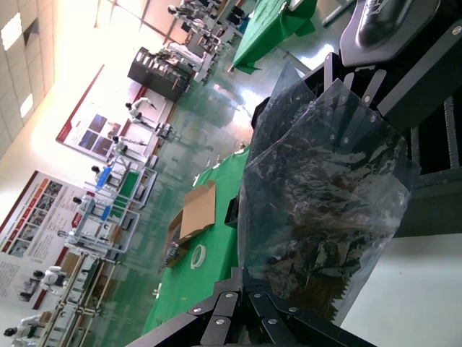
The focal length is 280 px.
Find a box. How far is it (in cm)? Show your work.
Location: (196, 217)
Edge pixels: (168, 266), (214, 183)
Size in the image = √((214 - 168)² + (266 - 183)²) = 95 px
Physical size ≈ 43.7 cm
Distance = focal length × physical size / size in the image = 280 × 43.7 / 95 = 128.8 cm
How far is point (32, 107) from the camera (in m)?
6.815
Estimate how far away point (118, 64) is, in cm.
807.6
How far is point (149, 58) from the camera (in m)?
7.641
